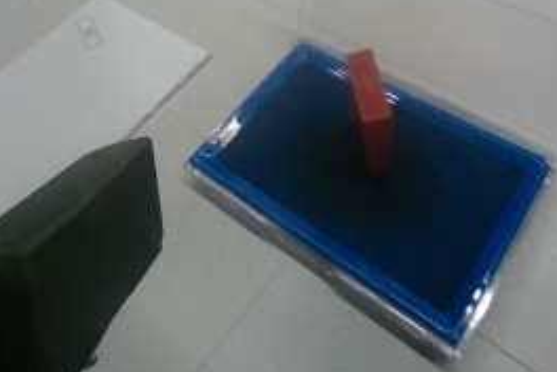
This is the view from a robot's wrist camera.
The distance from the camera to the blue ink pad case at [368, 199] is 18.5 cm.
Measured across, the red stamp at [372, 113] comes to 1.2 cm.
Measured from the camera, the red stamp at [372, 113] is 15.8 cm away.
